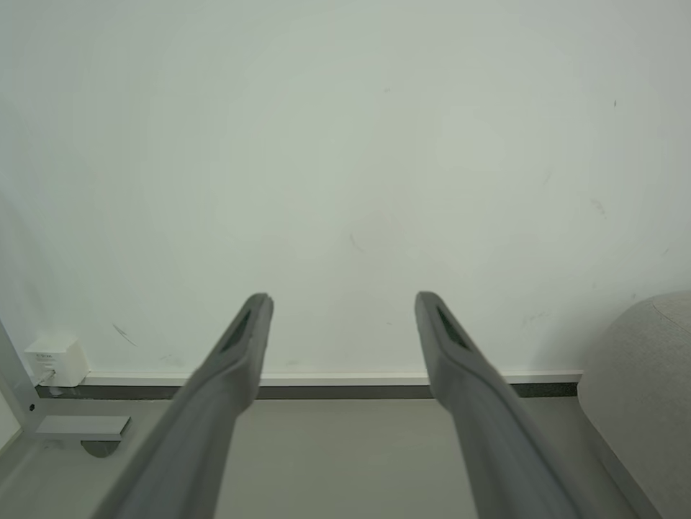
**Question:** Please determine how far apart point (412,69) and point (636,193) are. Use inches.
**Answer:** 17.6 inches

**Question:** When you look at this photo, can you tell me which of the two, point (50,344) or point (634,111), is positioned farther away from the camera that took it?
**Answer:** Point (50,344)

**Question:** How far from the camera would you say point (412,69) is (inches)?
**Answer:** 21.0 inches

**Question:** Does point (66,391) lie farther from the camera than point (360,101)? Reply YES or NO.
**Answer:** YES

